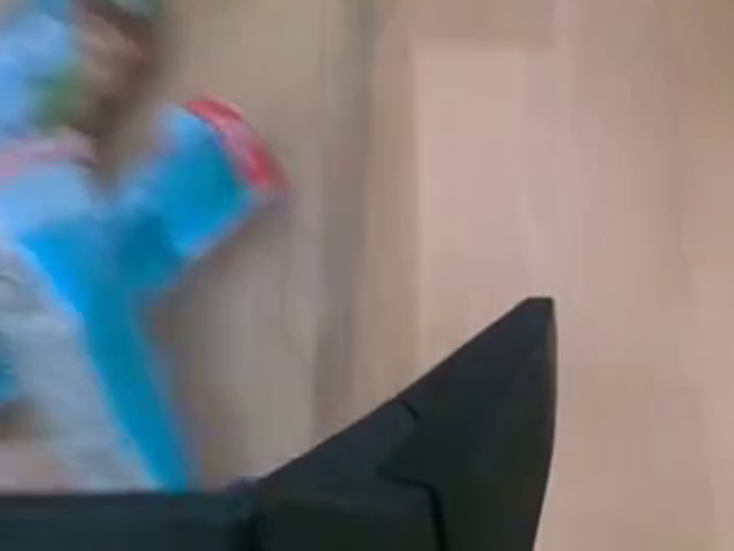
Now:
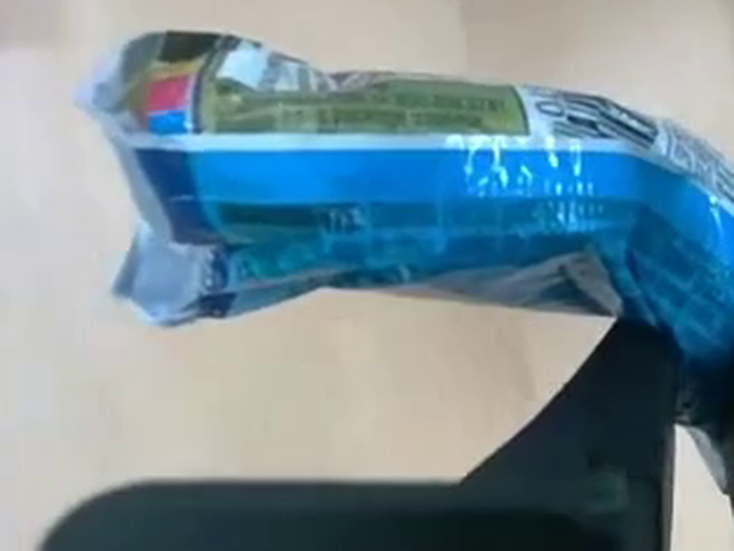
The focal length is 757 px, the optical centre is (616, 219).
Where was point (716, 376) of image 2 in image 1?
on the gripper
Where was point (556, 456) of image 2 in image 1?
on the gripper
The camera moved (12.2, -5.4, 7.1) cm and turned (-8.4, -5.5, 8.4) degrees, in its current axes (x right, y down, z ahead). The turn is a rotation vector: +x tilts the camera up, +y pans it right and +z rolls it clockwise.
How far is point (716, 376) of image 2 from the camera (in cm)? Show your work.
In image 1: it moves with the camera, so can't triangulate
Estimated depth ~ 9.0 cm
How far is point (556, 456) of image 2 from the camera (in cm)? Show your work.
In image 1: it moves with the camera, so can't triangulate
Estimated depth ~ 6.3 cm
